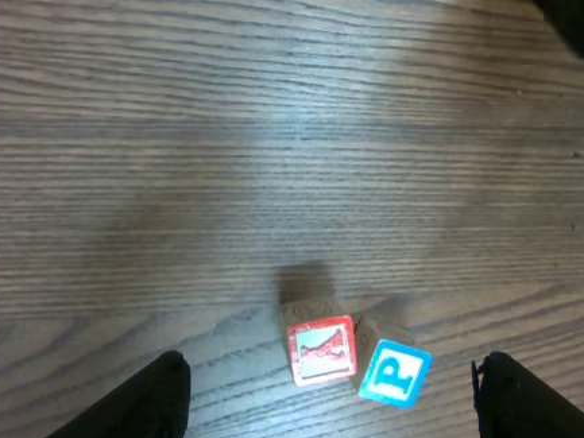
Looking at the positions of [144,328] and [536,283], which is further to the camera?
[536,283]

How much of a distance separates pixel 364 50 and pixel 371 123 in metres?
0.035

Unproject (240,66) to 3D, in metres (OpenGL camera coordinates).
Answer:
(-0.023, 0.070, -0.205)

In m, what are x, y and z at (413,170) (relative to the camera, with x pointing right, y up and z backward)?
(0.063, 0.025, -0.222)

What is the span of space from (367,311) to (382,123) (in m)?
0.098

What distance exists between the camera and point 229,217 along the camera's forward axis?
214 mm

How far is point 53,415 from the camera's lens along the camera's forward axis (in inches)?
8.53

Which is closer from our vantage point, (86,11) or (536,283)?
(86,11)

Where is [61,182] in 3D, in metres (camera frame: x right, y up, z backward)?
(-0.101, 0.016, -0.202)

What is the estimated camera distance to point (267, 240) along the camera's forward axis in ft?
0.714

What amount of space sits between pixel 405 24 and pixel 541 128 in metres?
0.094

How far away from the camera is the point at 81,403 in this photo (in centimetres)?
21.8

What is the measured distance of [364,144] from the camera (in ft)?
0.712

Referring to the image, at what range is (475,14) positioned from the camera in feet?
0.705

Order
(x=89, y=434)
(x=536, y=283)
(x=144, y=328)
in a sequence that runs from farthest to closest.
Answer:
1. (x=536, y=283)
2. (x=144, y=328)
3. (x=89, y=434)

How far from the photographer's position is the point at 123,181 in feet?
0.673

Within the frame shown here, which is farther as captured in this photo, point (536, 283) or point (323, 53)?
point (536, 283)

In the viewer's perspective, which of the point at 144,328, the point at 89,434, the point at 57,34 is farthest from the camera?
the point at 144,328

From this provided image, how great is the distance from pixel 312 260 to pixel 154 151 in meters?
0.091

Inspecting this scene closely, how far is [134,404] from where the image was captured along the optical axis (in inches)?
2.87

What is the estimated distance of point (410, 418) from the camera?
9.59 inches

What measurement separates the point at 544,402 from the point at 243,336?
0.564ft

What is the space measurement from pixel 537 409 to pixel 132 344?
0.192 m
